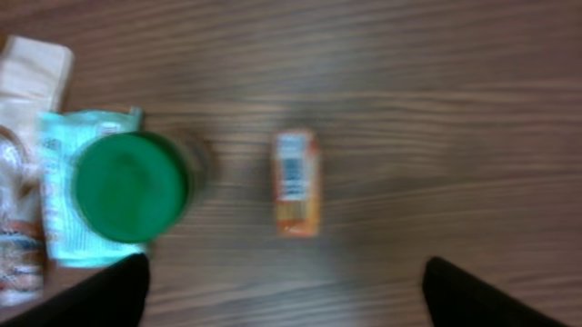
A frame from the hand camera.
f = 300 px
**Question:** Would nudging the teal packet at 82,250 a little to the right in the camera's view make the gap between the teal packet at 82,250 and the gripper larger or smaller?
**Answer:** smaller

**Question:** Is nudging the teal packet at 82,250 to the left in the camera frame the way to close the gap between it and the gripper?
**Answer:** no

